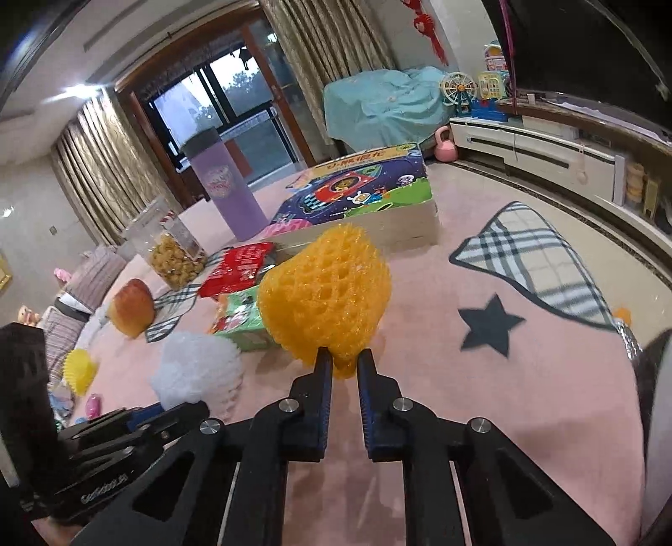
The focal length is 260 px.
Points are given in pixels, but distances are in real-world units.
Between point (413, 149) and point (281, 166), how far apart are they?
12.230 ft

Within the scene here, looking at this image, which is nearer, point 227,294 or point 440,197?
point 227,294

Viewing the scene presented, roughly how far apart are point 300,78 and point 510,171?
6.256ft

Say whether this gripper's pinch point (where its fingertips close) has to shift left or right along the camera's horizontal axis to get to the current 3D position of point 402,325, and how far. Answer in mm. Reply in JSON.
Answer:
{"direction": "right", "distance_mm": 40}

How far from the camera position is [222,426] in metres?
0.065

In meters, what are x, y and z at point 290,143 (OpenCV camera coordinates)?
(-0.752, -2.122, 3.291)

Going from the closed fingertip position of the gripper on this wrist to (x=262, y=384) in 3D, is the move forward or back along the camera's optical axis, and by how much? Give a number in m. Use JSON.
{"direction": "forward", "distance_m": 0.046}

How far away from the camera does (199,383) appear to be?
0.452ft

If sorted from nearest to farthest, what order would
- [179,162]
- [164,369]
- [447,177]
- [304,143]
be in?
[164,369] < [447,177] < [304,143] < [179,162]

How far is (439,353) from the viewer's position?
144 millimetres

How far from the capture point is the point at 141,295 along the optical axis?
12.37 inches

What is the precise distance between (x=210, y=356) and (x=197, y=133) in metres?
0.332

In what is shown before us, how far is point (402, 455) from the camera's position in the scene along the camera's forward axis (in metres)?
0.063

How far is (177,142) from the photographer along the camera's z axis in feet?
9.042

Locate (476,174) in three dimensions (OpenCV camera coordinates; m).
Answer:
(0.800, -0.677, 1.283)

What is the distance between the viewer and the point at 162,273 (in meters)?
0.357

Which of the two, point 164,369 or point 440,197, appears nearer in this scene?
point 164,369

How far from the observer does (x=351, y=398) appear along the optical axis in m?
0.145

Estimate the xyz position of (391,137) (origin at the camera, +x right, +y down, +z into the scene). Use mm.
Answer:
(318, -965, 1435)

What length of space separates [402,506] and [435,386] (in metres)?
0.070

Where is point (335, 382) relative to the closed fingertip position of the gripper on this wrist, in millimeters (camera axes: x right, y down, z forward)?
(-5, 23, 28)

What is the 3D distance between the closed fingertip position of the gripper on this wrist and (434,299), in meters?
0.083

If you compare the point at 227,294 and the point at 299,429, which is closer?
the point at 299,429

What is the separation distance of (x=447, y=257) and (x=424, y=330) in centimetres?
7.2

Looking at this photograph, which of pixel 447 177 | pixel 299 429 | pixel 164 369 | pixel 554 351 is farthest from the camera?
pixel 447 177

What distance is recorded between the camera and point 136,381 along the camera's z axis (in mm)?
235

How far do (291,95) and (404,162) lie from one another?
2.484m
